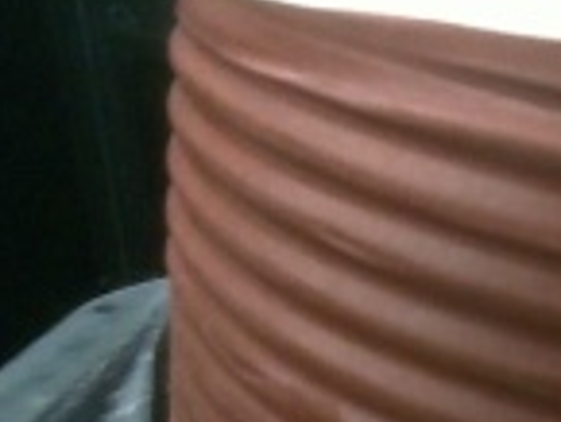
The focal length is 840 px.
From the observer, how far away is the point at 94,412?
0.256 ft

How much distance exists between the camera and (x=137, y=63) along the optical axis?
1.492m

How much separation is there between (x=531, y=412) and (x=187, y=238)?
3.2cm

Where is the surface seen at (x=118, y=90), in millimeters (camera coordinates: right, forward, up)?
(-249, 1478, 192)

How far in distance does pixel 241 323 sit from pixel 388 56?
2.3cm

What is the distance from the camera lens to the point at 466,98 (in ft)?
0.164

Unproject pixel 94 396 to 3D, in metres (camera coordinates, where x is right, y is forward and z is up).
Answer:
(-0.016, 0.078, -0.016)

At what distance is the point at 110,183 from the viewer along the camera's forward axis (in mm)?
1501

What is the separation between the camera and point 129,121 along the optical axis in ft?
4.921

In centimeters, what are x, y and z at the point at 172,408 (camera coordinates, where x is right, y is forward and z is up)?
(-0.9, 7.7, -1.7)

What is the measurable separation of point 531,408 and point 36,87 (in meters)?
1.545

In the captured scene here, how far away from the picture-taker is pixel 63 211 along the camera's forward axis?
159.5cm

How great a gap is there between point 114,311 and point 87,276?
159.2 centimetres

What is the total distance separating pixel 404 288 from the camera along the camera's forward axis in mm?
54

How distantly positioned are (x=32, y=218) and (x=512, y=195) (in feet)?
5.174

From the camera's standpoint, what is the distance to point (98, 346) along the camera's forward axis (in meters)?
0.085

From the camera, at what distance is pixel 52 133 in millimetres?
1557
